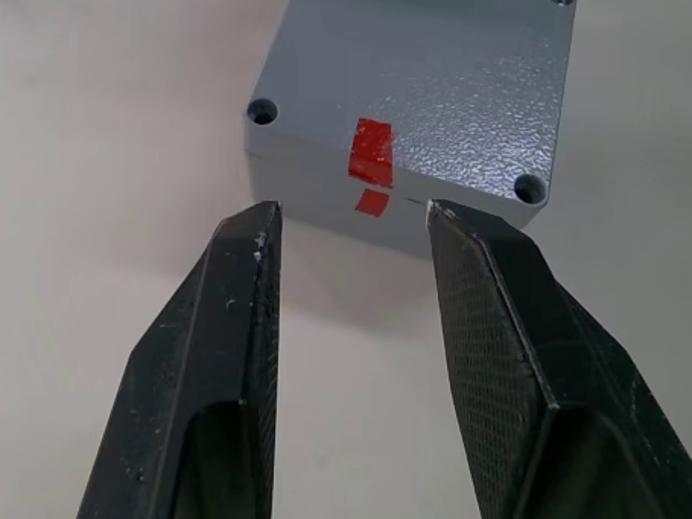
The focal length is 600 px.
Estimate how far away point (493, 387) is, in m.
0.069
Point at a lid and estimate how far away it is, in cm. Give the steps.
Location: (428, 52)
Opposite edges: (277, 36), (559, 110)
Apparent size = sqrt((559 - 277)^2 + (110 - 36)^2) = 292 px
Physical size: about 7.6 cm
Depth = focal length * physical size / apparent size = 600 * 7.6 / 292 = 15.6 cm
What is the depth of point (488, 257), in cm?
7.4
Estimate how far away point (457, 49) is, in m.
0.162
